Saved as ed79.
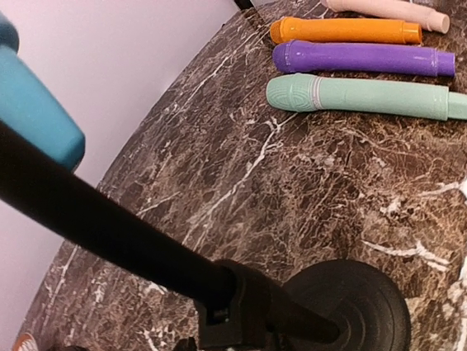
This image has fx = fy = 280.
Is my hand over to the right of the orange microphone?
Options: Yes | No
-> No
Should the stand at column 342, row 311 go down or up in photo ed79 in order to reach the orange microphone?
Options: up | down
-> up
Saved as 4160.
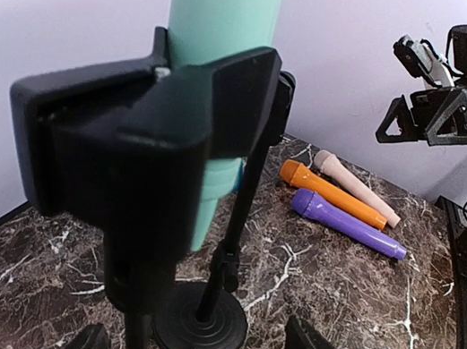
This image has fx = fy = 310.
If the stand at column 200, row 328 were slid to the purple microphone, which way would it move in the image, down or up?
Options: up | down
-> up
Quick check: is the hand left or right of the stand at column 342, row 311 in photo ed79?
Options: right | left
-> left
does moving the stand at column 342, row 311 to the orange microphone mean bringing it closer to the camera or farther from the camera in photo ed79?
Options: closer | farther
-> farther
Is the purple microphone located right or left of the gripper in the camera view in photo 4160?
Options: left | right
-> right
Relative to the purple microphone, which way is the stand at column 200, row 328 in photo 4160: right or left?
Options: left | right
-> left
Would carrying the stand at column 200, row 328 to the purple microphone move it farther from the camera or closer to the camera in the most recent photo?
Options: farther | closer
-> farther
